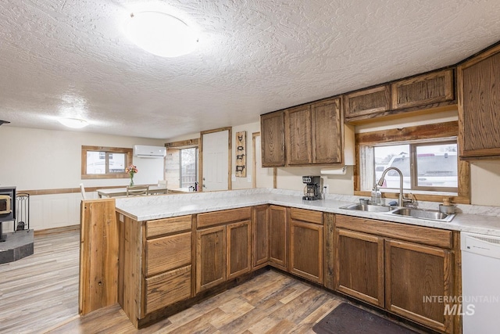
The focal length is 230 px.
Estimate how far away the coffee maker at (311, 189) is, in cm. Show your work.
Opposite edges: (311, 175), (311, 200)
True span ≈ 32.7 cm
Apparent span = 200 − 175 = 25 px
Distance from the camera = focal length × true span ÷ apparent span = 230 × 32.7 ÷ 25 = 300.8 cm
